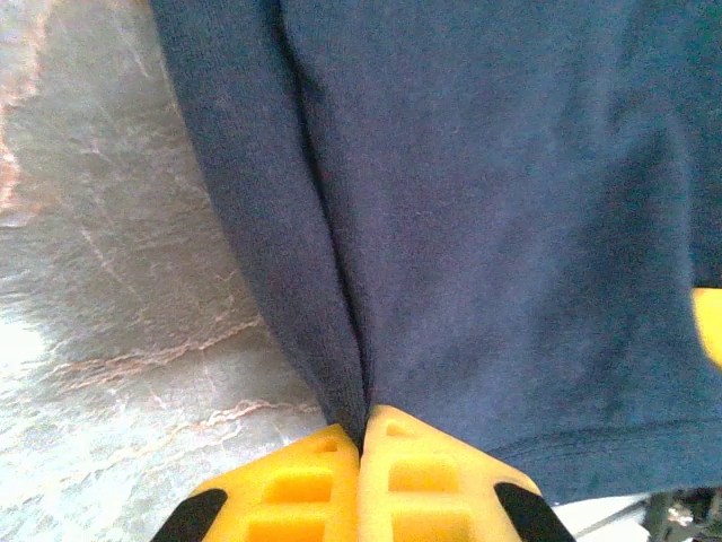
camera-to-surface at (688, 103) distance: 16.1 centimetres
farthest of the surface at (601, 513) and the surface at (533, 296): The surface at (601, 513)
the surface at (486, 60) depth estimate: 12.4 centimetres
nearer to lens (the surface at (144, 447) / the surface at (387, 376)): The surface at (144, 447)
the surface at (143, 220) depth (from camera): 10.0 centimetres
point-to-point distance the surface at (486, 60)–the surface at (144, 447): 14.0 centimetres
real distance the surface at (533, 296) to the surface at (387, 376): 6.3 centimetres
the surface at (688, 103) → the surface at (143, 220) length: 18.7 centimetres
